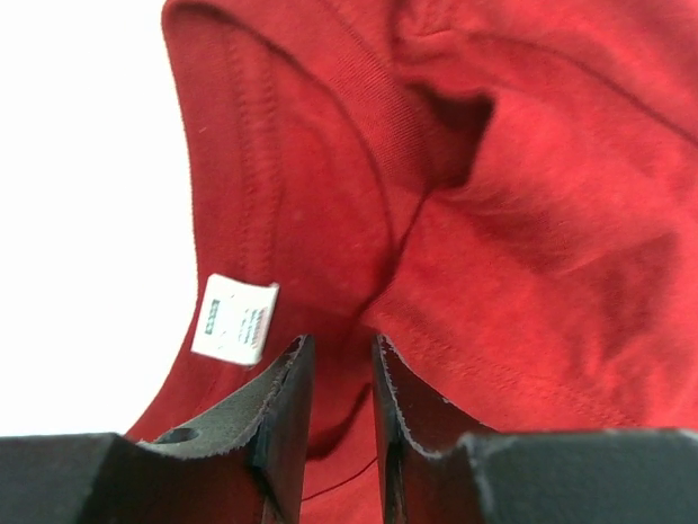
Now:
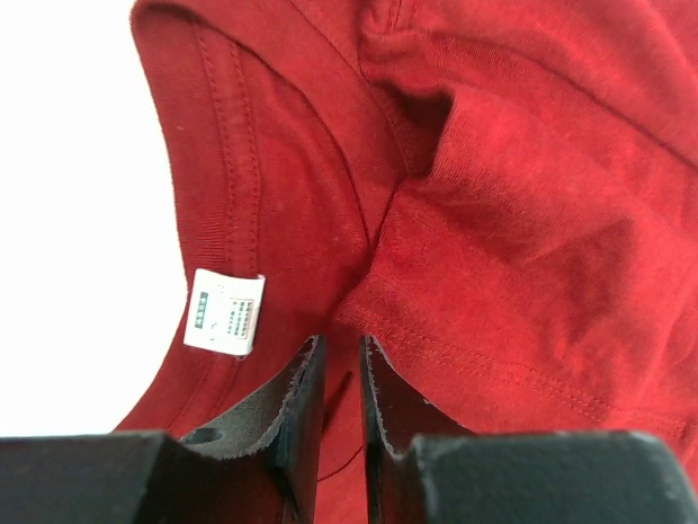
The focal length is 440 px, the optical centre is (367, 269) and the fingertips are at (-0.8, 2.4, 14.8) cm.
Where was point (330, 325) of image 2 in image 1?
[348, 335]
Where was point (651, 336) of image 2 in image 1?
[689, 355]
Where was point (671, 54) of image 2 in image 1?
out of view
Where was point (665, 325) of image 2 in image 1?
out of view
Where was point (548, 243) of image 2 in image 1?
[586, 256]
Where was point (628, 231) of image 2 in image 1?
[673, 245]
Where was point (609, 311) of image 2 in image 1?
[647, 328]
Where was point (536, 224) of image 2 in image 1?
[575, 236]
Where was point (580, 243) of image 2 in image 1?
[620, 257]
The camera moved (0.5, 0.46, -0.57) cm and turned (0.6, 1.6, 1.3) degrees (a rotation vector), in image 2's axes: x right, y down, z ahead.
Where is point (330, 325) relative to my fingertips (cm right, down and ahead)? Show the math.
Match in image 1: (348, 335)
Lens distortion: small
With the camera's turn undone = (348, 335) rotated by (-0.6, -1.6, -1.3) degrees = (337, 340)
Disparity in y = 340 - 325 = 15 px
Pixels from centre = 340 - 269 = 71 px
Depth = (focal length * move down - pixels from centre * move ahead) / disparity = (440 * 0.46 - 71 * (-0.57)) / 15 = (202.4 - (-40.47)) / 15 = 242.87 / 15 = 16.2 cm
Right of the camera = (x - centre x) * depth / focal length = (330 - 367) * 16.2 / 440 = -1.4 cm
Down from the camera = (y - centre y) * depth / focal length = (325 - 269) * 16.2 / 440 = 2.1 cm
From the fingertips = (right, down, depth) - fingertips = (-1.4, 2.1, 16.2) - (-0.8, 2.4, 14.8) = (-0.6, -0.3, 1.4) cm
Would closing now pinch that exact spot? maybe
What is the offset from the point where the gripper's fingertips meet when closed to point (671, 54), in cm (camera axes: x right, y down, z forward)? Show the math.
Match in image 1: out of view, so can't triangulate
Estimated depth ≈ 14.1 cm
Right of the camera ≈ 9.9 cm
Down from the camera ≈ -7.0 cm
From the fingertips = (right, down, depth) - fingertips = (9.9, -7.0, 14.1) - (-0.8, 2.4, 14.8) = (10.7, -9.4, -0.7) cm
Would closing now pinch that exact spot? no
